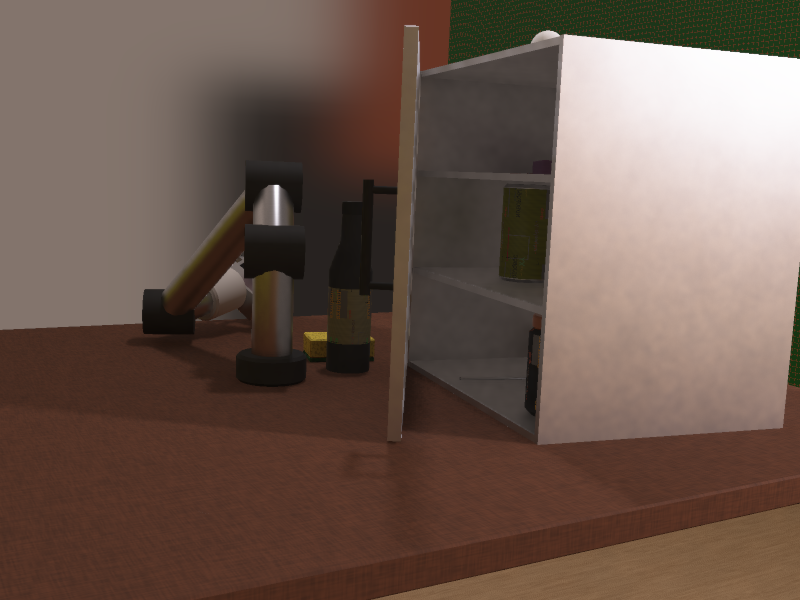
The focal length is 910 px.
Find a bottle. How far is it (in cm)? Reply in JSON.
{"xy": [347, 300], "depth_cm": 122.1}
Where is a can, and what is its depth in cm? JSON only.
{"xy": [524, 233], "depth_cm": 113.0}
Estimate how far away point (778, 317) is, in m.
1.02
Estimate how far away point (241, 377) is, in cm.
115.1
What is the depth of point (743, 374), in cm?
101.7
